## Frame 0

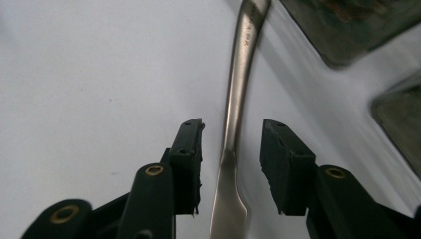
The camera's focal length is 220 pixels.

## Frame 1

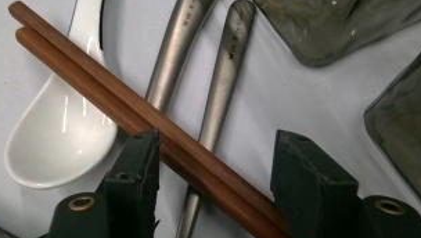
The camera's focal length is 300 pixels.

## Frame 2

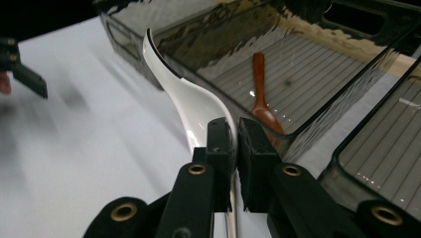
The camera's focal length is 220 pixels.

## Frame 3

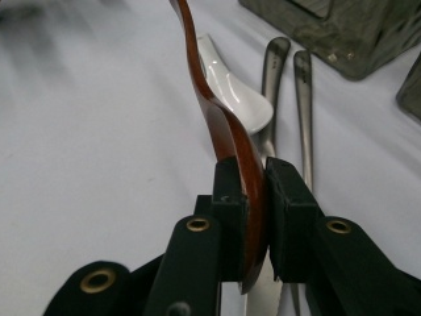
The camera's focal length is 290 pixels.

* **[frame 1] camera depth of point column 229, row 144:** 0.12 m.
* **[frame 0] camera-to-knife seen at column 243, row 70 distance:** 0.14 m.
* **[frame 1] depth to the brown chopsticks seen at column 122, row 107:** 0.12 m.
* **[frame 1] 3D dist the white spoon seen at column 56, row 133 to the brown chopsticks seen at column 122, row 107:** 0.03 m.
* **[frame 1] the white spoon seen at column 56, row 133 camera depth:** 0.12 m.
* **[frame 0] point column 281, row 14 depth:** 0.14 m.
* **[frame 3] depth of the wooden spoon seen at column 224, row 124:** 0.10 m.
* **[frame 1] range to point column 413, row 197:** 0.11 m.
